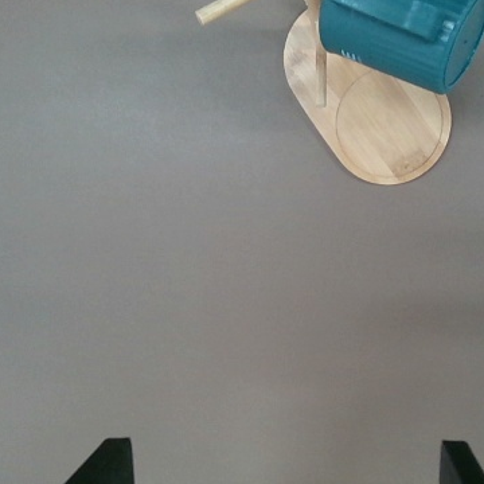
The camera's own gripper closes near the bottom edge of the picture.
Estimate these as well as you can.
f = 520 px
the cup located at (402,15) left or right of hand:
Right
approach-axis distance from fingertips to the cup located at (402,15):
18.1 centimetres
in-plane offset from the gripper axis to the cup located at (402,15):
6.3 centimetres to the right, then 21.0 centimetres up
